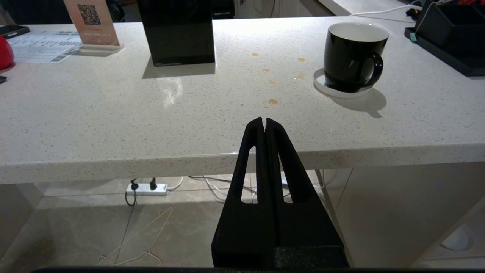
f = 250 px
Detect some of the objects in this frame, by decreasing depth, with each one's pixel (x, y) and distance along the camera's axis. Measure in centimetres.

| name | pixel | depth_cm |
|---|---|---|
| white power strip | [143, 189] | 134.0 |
| white paper sheet | [51, 47] | 62.9 |
| black desk organizer | [454, 34] | 50.7 |
| black box | [177, 32] | 48.7 |
| white coaster | [319, 83] | 44.1 |
| black mug | [353, 62] | 38.3 |

